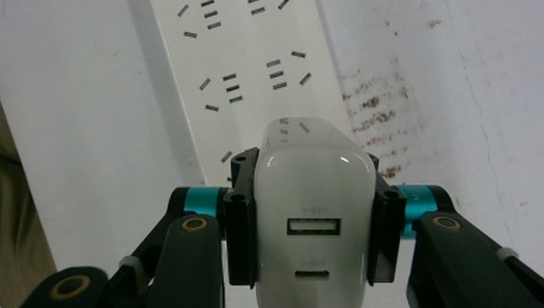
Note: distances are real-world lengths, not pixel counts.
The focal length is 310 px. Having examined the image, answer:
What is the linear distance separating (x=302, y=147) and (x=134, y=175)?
0.163 meters

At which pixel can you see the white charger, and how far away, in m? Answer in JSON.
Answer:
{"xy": [313, 226], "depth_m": 0.079}

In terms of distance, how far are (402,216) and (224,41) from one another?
0.131 meters

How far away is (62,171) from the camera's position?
0.207 meters

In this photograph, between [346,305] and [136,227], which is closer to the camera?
[346,305]

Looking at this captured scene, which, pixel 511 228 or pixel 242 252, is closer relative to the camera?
pixel 242 252

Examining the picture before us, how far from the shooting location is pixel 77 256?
8.25 inches

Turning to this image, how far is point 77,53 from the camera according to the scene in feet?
0.658

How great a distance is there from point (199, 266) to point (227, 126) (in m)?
0.118

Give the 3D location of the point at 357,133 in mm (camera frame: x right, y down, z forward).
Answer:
(53, -13, 192)

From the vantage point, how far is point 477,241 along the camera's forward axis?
0.212ft

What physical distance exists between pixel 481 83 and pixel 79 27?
0.850 feet

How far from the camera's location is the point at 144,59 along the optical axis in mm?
198

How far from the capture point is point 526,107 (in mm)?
184

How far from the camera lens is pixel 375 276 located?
8.3cm

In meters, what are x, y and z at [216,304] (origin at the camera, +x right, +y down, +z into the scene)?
(-0.009, 0.024, 0.049)

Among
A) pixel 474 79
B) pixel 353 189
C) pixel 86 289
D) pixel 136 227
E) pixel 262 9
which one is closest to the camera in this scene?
pixel 86 289

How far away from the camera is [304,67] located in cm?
16.4
